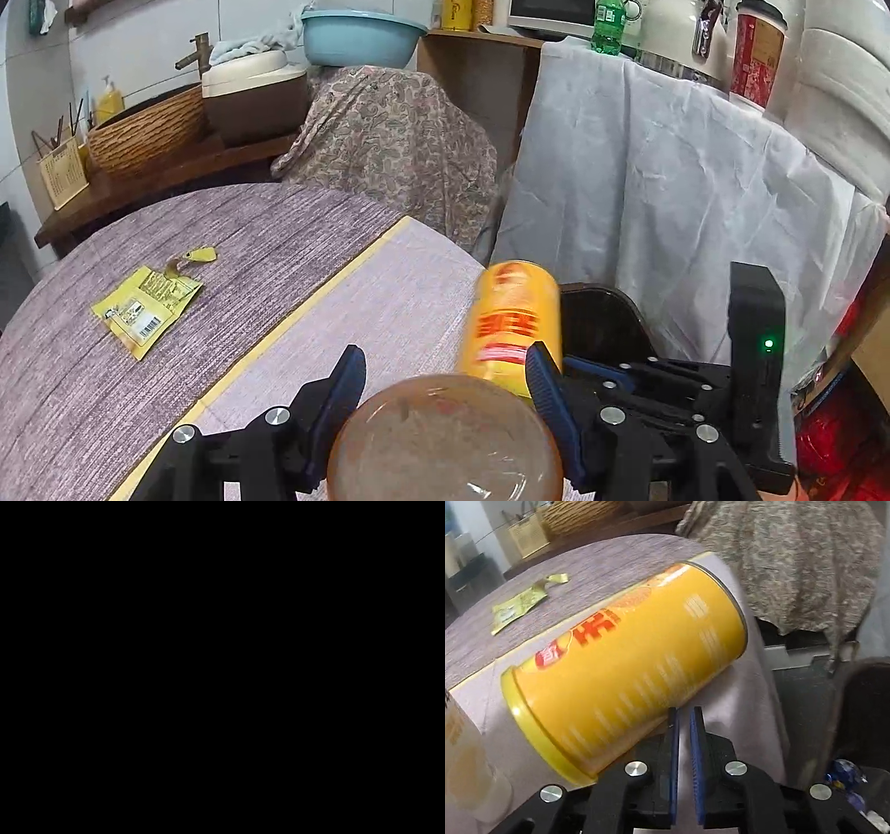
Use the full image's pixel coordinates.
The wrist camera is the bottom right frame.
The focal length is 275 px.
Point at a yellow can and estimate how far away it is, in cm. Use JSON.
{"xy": [629, 670], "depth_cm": 10.9}
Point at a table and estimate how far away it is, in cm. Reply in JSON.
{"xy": [742, 744], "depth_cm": 13.0}
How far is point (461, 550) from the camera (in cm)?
77.6
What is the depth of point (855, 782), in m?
0.382
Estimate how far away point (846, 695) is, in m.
0.316
